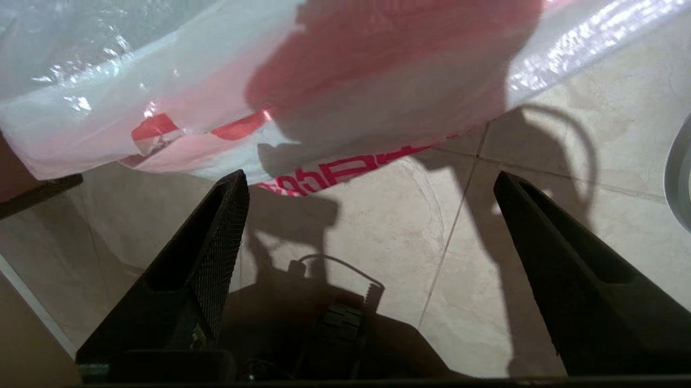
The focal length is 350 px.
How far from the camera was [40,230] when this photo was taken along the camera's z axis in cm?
68.3

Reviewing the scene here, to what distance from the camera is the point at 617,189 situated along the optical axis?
380 millimetres

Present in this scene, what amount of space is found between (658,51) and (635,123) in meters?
0.067

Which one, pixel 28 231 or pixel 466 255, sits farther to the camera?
pixel 28 231

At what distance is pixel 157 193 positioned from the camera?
1.857 feet

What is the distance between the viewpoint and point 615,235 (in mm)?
403

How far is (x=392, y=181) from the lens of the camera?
44.9cm

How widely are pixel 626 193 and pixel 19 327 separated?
1.188 m

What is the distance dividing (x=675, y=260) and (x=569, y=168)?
0.548 feet

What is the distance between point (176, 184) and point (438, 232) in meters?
0.401

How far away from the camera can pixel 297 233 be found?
530 millimetres

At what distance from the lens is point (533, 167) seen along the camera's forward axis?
39.5cm

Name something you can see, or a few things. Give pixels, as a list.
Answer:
- new bag [269, 80]

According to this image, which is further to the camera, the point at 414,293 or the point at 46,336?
the point at 46,336

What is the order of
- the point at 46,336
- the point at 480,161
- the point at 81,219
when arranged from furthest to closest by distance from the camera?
the point at 46,336 > the point at 81,219 > the point at 480,161

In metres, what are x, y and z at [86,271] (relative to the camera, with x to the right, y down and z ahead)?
(-0.518, 0.151, 0.703)

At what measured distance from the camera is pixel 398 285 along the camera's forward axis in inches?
20.59

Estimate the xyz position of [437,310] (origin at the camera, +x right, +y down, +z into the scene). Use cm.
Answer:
(13.8, 17.0, 52.2)
